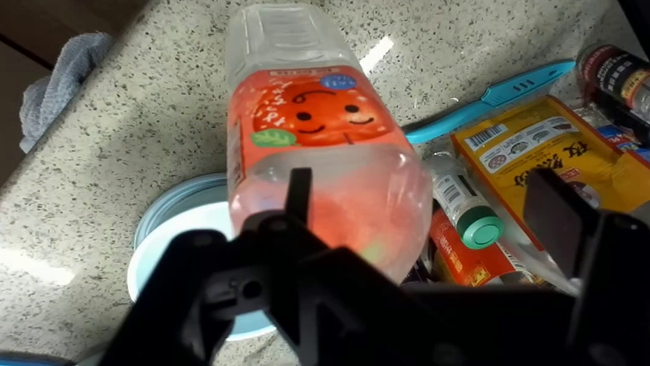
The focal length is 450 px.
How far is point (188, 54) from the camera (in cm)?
38.3
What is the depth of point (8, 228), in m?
0.431
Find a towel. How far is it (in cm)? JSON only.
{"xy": [66, 79], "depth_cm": 44.4}
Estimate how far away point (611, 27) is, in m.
0.465
